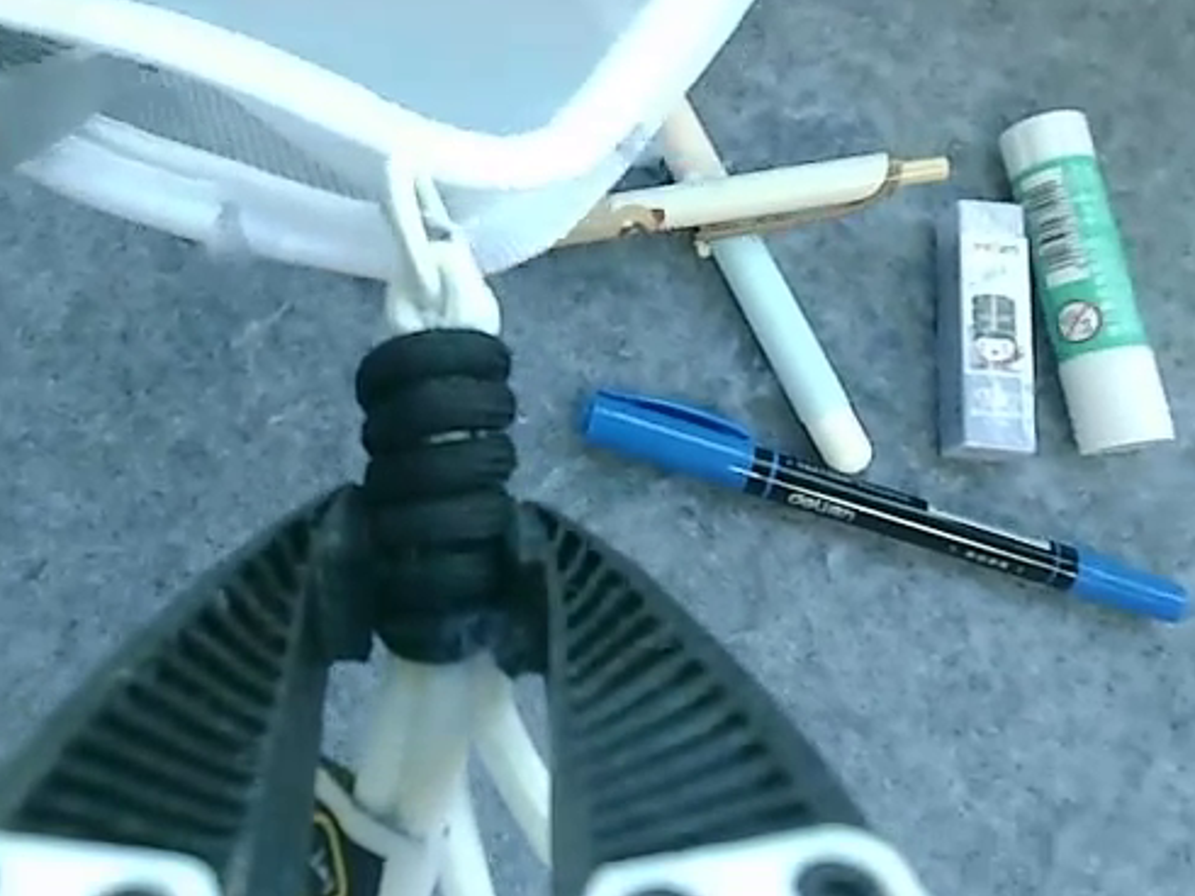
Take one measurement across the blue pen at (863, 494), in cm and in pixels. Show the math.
Physical size: about 13.9 cm
Edge pixels: (583, 409), (1186, 593)
Apparent size = sqrt((1186 - 583)^2 + (593 - 409)^2) = 630 px
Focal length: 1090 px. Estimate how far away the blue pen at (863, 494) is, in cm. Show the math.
Distance = focal length * physical size / apparent size = 1090 * 13.9 / 630 = 24.0 cm
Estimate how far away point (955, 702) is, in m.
0.246
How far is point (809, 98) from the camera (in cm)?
28.7
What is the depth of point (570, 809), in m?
0.084
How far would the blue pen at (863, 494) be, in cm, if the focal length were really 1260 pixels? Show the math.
Distance = focal length * physical size / apparent size = 1260 * 13.9 / 630 = 27.8 cm
